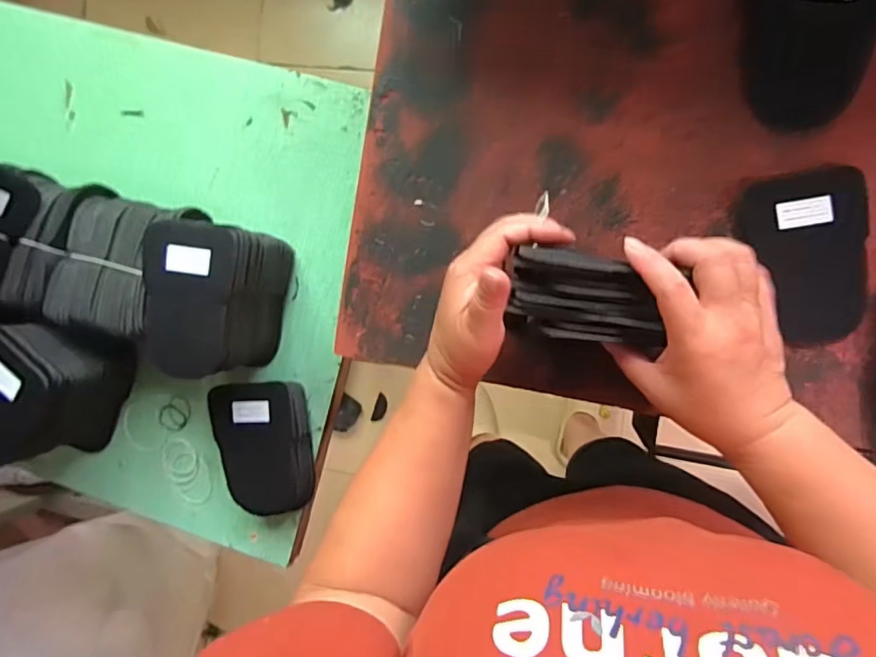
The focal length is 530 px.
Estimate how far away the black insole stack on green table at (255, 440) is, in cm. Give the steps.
Edges: (261, 382), (261, 516)
True span ≈ 14.3 cm
Apparent span = 516 - 382 = 134 px
Depth = focal length * true span / apparent span = 530 * 14.3 / 134 = 56.6 cm
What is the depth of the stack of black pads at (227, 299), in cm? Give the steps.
Edges: (200, 220), (200, 378)
True span ≈ 15.8 cm
Apparent span = 378 - 220 = 158 px
Depth = focal length * true span / apparent span = 530 * 15.8 / 158 = 53.0 cm
